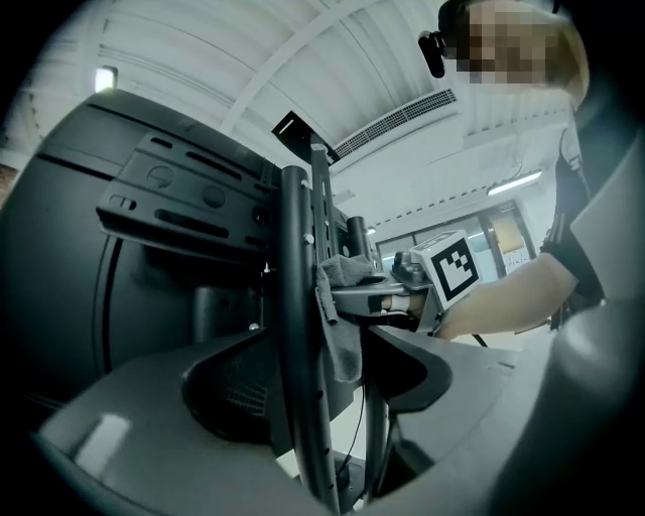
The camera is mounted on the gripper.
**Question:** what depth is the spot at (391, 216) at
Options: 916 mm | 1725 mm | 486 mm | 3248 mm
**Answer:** 3248 mm

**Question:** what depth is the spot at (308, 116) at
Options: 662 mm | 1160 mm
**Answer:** 1160 mm

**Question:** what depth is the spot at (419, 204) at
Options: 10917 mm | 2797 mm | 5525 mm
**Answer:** 2797 mm

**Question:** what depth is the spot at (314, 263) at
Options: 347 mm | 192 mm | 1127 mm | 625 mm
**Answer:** 192 mm

